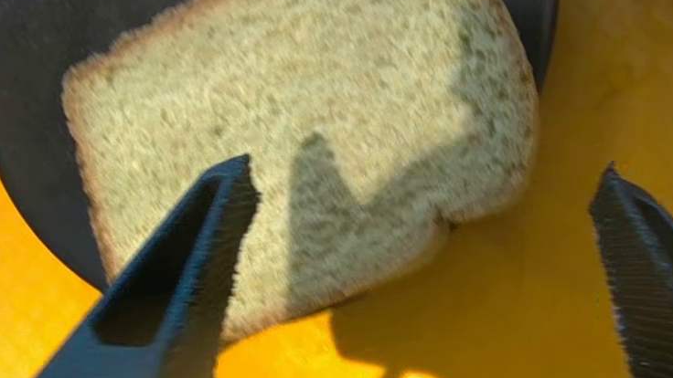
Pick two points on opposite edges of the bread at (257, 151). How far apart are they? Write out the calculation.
True size ≈ 13.3 cm
Edge pixels: (93, 227), (516, 32)
Size in the image = √((516 − 93)² + (227 − 32)²) = 466 px
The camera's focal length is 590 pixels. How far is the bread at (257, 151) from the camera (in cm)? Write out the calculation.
Distance from the camera = focal length × true size / size in the image = 590 × 13.3 / 466 = 16.8 cm
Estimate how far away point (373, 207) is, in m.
0.156
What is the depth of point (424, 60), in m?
0.156
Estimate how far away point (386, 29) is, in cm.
15.9
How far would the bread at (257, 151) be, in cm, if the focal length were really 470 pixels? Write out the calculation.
Distance from the camera = focal length × true size / size in the image = 470 × 13.3 / 466 = 13.4 cm
